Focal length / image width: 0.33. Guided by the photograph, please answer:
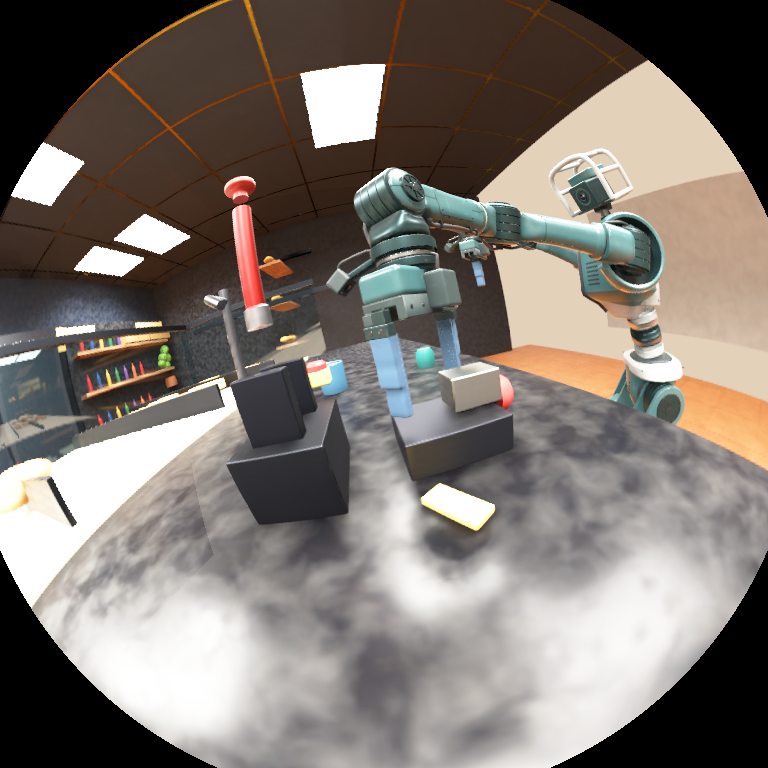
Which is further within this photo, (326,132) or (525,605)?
(326,132)

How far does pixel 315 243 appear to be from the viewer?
4194 millimetres

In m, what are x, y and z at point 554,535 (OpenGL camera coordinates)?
(0.111, -0.099, -0.117)

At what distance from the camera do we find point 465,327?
4865 millimetres

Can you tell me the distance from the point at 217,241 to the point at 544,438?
5345 millimetres

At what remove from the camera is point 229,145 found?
1412mm

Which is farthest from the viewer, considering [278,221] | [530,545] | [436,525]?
[278,221]

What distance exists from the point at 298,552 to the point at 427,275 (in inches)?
10.20

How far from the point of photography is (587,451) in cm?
17.9

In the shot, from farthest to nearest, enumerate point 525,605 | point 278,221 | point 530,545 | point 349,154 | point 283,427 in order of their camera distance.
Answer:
1. point 278,221
2. point 349,154
3. point 283,427
4. point 530,545
5. point 525,605

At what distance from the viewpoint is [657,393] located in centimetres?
36.3

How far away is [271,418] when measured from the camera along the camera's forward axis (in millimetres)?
190

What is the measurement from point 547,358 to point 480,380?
463.2cm

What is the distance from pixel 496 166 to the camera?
9.150 feet

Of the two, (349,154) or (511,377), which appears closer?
(511,377)

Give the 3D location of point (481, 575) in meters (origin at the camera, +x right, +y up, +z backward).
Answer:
(0.057, -0.112, -0.110)

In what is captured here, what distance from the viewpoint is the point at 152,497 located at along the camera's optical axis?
24.0 centimetres

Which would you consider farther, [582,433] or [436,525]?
[582,433]

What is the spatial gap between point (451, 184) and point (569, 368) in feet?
12.396

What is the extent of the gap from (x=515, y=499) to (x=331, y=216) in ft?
17.364

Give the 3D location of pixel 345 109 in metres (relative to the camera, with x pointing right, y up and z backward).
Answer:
(-0.386, 2.754, -1.419)

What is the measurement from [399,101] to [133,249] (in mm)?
4271

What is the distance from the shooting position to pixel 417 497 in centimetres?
19.9
